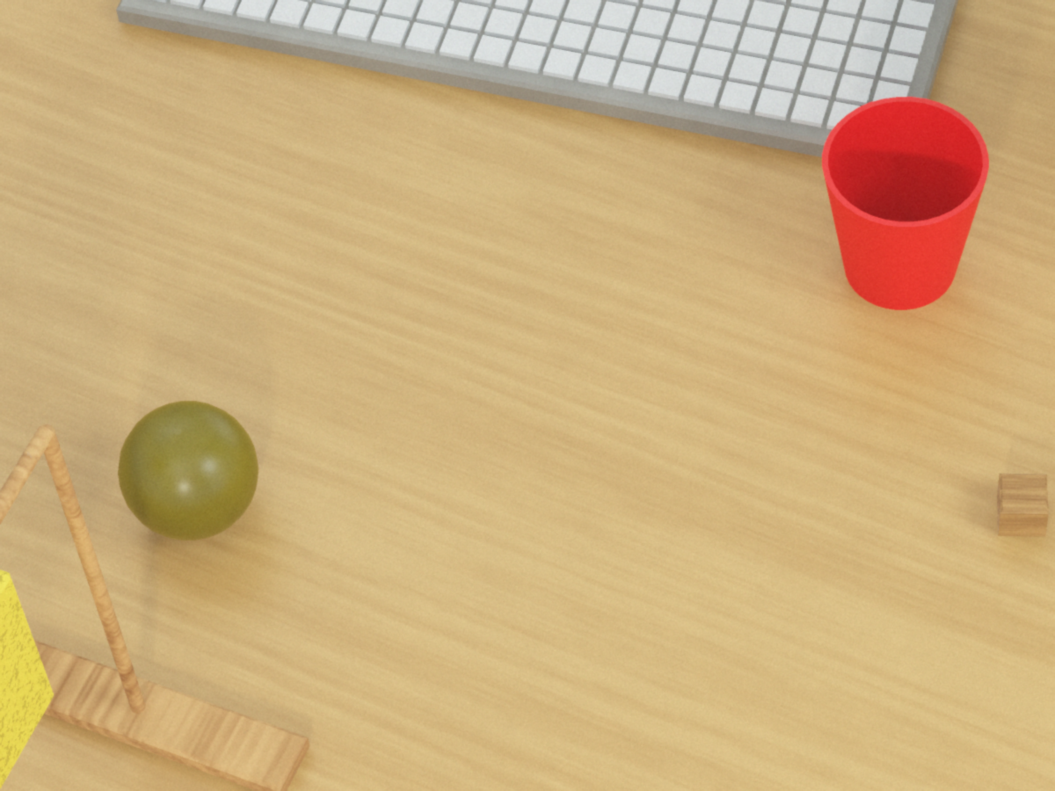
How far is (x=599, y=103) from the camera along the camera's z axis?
1.691 metres

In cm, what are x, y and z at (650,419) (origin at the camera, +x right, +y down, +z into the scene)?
(6.0, 1.2, 159.1)

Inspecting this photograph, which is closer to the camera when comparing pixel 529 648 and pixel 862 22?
pixel 529 648

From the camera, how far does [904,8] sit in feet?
5.600

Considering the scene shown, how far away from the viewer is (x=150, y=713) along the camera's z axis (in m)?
1.502

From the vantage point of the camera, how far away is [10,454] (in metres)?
1.603

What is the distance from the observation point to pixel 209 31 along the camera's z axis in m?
1.740

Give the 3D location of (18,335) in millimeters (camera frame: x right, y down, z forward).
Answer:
(-257, -30, 1645)

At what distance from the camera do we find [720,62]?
1.694 m

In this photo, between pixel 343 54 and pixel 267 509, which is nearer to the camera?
pixel 267 509

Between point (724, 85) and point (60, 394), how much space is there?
37.8cm

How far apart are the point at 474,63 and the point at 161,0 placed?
0.177 m

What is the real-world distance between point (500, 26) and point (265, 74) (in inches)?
5.06

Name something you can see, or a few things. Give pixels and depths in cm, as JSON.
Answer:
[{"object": "block", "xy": [1022, 504], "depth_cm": 152.3}]

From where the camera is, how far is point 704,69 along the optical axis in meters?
1.692

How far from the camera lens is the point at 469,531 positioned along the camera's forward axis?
1.561 meters

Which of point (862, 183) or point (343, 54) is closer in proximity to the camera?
point (862, 183)

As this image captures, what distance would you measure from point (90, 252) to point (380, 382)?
17.6 centimetres
